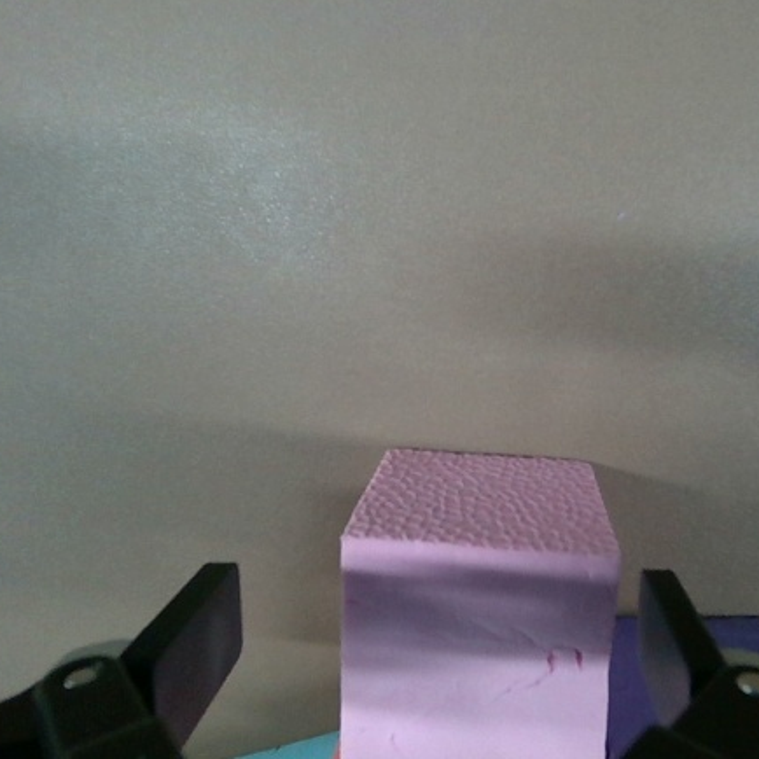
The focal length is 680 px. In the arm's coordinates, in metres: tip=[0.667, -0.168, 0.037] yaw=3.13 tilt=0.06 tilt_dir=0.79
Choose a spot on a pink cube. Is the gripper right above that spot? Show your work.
Pink cube: pixel (474, 621)
Where the gripper would land: (440, 602)
Offset right in the picture ≈ 0.009 m
Offset up in the picture ≈ 0.006 m, after correcting for the viewing angle (in raw pixels, the point is below the landing spot)
Picture right, in the arm's axes = (cos(yaw), sin(yaw)) = (cos(3.13), sin(3.13)) = (-1.000, 0.012)
Picture up, in the arm's axes = (-sin(yaw), cos(yaw)) = (-0.012, -1.000)
Move = offset right * picture right + offset up * picture up = 0.009 * (-1.000, 0.012) + 0.006 * (-0.012, -1.000) = (-0.009, -0.006) m
Goal = tip + move = (0.667, -0.168) + (-0.009, -0.006) = (0.658, -0.174) m
Length of the move = sqrt((-0.009)^2 + (-0.006)^2) = 0.011 m
Lined up (within 0.02 m)? 0.011 < 0.02, so yes
